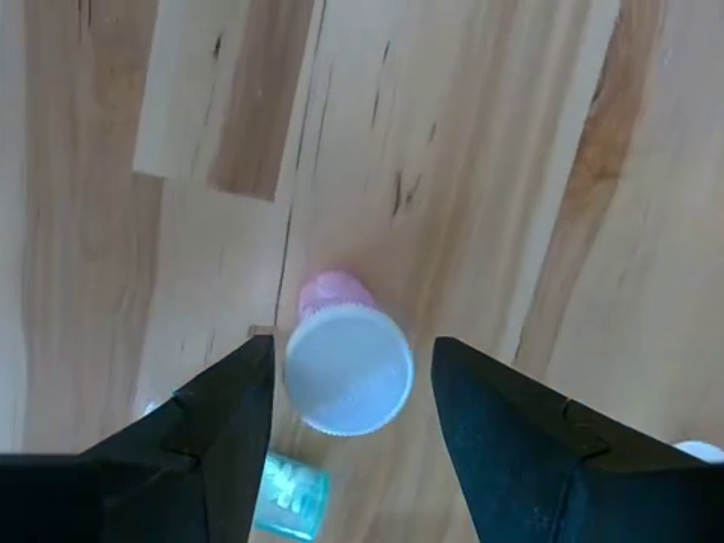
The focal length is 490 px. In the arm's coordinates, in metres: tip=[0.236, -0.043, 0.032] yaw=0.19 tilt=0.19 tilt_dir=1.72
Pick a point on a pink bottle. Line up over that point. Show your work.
Pink bottle: pixel (346, 362)
Spot straight below the gripper: (363, 360)
Gap right in the picture ~ -0.005 m
Gap up in the picture ~ 0.003 m
Picture right, in the arm's axes = (cos(yaw), sin(yaw)) = (cos(0.19), sin(0.19)) = (0.982, 0.189)
Picture up, in the arm's axes = (-sin(yaw), cos(yaw)) = (-0.189, 0.982)
Move = gap right * picture right + gap up * picture up = -0.005 * (0.982, 0.189) + 0.003 * (-0.189, 0.982) = (-0.005, 0.002) m
Goal = tip + move = (0.236, -0.043) + (-0.005, 0.002) = (0.231, -0.041) m
Length of the move = sqrt((-0.005)**2 + 0.002**2) = 0.005 m
Lined up before the move (within 0.02 m)? 0.005 < 0.02, so yes
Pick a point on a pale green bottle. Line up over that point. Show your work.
Pale green bottle: pixel (290, 493)
Spot straight below the gripper: (363, 360)
Gap right in the picture ~ -0.020 m
Gap up in the picture ~ -0.059 m
Picture right, in the arm's axes = (cos(yaw), sin(yaw)) = (cos(0.19), sin(0.19)) = (0.982, 0.189)
Picture up, in the arm's axes = (-sin(yaw), cos(yaw)) = (-0.189, 0.982)
Move = gap right * picture right + gap up * picture up = -0.020 * (0.982, 0.189) + (-0.059) * (-0.189, 0.982) = (-0.008, -0.062) m
Goal = tip + move = (0.236, -0.043) + (-0.008, -0.062) = (0.228, -0.105) m
Length of the move = sqrt((-0.008)**2 + (-0.062)**2) = 0.063 m
Lined up before the move (within 0.02 m)? 0.063 >= 0.02, so no
